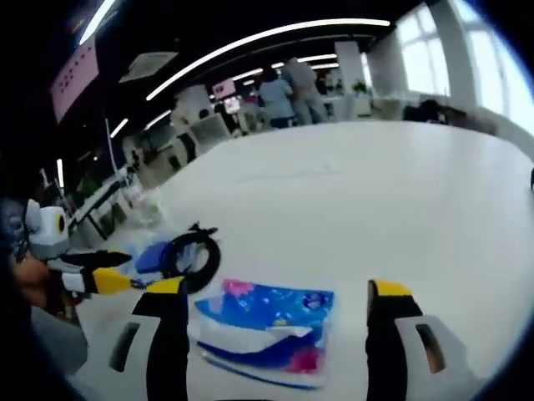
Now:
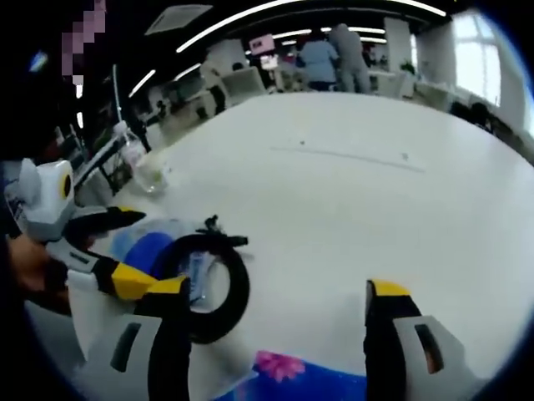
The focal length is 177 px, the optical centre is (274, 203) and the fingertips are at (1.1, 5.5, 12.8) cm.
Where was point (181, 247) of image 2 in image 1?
[177, 243]
